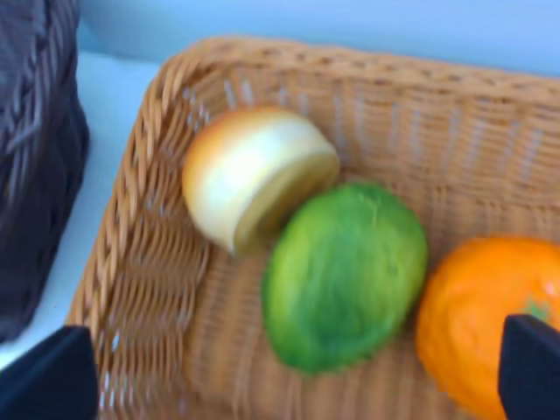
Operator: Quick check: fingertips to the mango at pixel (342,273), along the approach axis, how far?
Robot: About 8.4cm, forward only.
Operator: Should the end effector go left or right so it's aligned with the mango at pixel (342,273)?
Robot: My answer: right.
